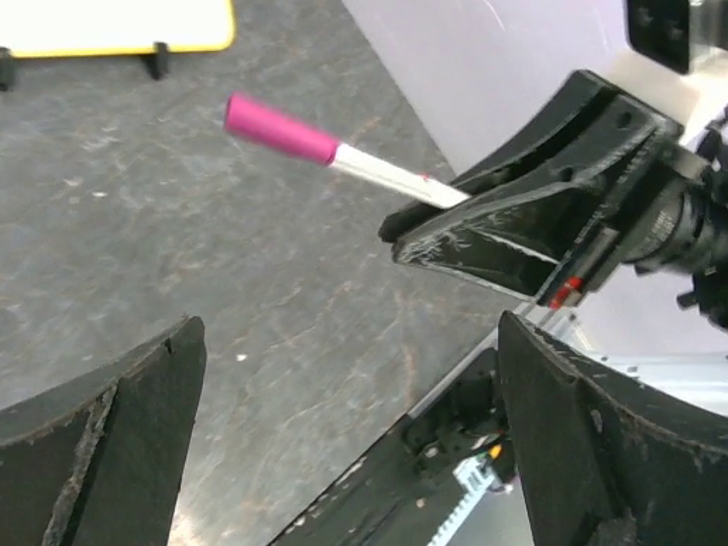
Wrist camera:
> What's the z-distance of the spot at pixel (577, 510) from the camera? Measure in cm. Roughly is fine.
10 cm.
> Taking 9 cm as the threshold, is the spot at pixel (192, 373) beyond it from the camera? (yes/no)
Yes.
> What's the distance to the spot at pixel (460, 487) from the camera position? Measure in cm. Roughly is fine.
62 cm.
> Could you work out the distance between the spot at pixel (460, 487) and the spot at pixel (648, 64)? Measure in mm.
501 mm.
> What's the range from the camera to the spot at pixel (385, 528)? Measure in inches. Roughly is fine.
22 in.
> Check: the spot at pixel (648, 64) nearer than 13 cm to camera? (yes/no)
No.
